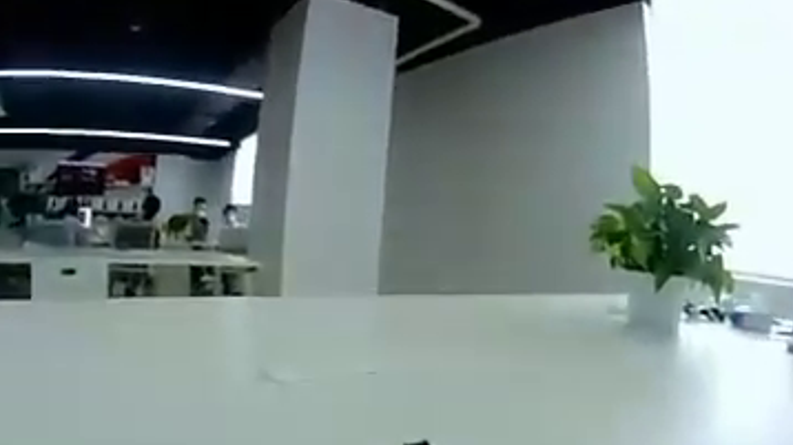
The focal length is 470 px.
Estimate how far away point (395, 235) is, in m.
3.936
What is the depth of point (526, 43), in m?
2.862
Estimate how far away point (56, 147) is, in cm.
404.0
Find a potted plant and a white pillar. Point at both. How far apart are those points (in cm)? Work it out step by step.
Potted plant: pixel (665, 237), depth ~ 91.1 cm
White pillar: pixel (326, 111), depth ~ 280.2 cm
Difference in the image plane ~ 142.1 cm
Depth difference = 280.2 - 91.1 = 189.1 cm
Total distance = sqrt(difference in the image plane**2 + depth difference**2) = sqrt(142.1**2 + 189.1**2) = 236.5 cm
